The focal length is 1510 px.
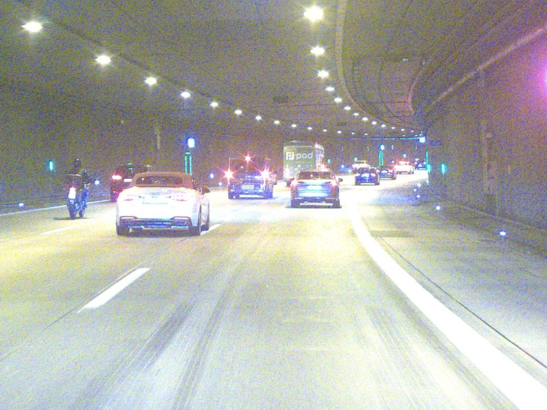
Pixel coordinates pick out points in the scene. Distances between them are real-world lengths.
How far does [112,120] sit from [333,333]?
60.2 m

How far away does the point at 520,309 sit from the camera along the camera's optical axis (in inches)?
641

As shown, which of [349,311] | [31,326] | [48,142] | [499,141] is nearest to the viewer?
[31,326]

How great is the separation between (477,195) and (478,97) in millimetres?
3455

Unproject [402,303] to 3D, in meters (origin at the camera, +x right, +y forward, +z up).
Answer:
(1.43, 16.78, -1.08)

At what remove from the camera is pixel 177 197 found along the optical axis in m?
30.8

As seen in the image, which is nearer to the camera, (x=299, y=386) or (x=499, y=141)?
(x=299, y=386)

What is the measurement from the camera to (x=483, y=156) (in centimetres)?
4820

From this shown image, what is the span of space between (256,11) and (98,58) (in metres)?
14.4

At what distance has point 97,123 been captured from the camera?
69262 mm

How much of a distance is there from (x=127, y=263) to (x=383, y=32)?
65.1 ft

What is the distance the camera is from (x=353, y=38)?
4188cm

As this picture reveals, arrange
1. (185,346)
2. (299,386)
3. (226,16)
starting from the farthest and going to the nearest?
(226,16) > (185,346) > (299,386)

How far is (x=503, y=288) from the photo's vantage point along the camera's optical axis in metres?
19.0

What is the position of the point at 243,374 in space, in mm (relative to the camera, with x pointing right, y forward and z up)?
(-220, 11039, -1234)

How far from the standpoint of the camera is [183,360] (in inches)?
463

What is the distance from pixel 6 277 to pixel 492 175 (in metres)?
27.3

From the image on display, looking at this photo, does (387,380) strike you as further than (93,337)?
No

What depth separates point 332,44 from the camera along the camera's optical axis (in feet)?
147

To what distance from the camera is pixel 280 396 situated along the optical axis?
32.6 feet

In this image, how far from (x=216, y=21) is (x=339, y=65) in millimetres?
18534

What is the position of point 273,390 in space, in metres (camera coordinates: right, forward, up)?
(0.00, 10.24, -1.25)
